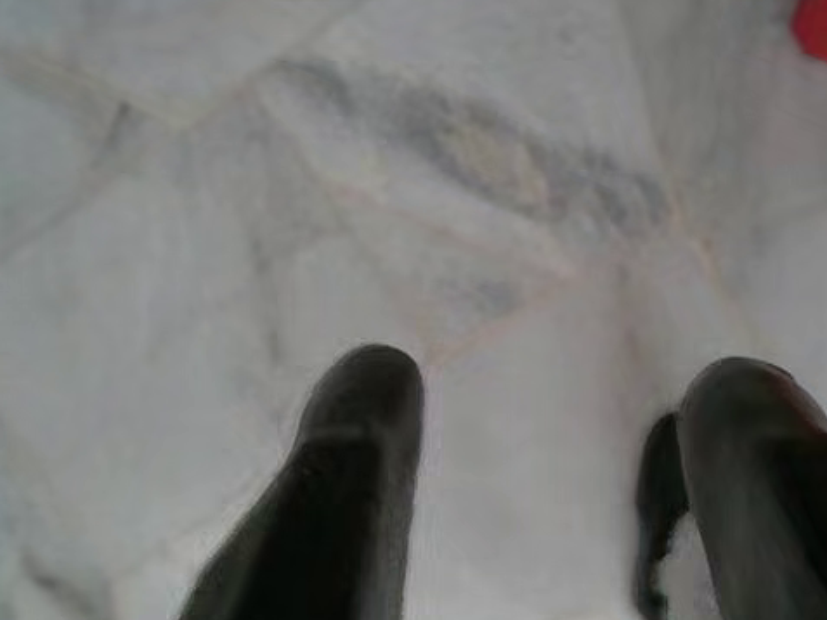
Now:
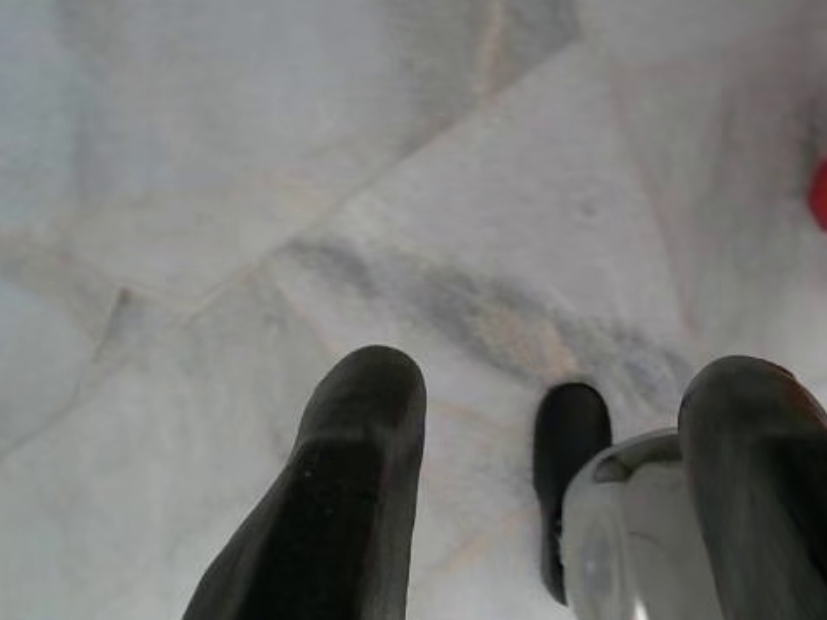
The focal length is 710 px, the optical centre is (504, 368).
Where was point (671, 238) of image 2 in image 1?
[647, 63]
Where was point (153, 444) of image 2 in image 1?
[142, 248]
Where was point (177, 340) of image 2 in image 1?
[169, 151]
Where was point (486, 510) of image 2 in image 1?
[449, 325]
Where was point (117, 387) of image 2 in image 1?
[112, 193]
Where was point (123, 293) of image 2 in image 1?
[122, 106]
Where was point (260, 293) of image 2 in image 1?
[247, 109]
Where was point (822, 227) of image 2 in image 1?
[804, 53]
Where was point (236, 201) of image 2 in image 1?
[229, 21]
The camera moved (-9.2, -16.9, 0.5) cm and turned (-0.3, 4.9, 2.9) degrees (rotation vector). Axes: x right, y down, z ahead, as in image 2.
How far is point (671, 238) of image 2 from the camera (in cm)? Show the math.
In image 1: (647, 63)
Lens distortion: small
With the camera's turn undone = (647, 63) rotated by (0.3, -4.9, -2.9) degrees = (570, 57)
Disparity in y = 57 - 238 = -181 px
Pixels from centre = 57 - 368 = -311 px
Depth = (focal length * move down - pixels from centre * move ahead) / disparity = (710 * (-16.9) - (-311) * 0.5) / (-181) = (-11999 - (-155.5)) / (-181) = -11843.5 / (-181) = 65.4 cm
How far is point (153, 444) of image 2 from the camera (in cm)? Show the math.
In image 1: (142, 248)
Lens distortion: small
With the camera's turn undone = (142, 248) rotated by (0.3, -4.9, -2.9) degrees = (55, 259)
Disparity in y = 259 - 444 = -185 px
Pixels from centre = 259 - 368 = -109 px
Depth = (focal length * move down - pixels from centre * move ahead) / disparity = (710 * (-16.9) - (-109) * 0.5) / (-185) = (-11999 - (-54.5)) / (-185) = -11944.5 / (-185) = 64.6 cm
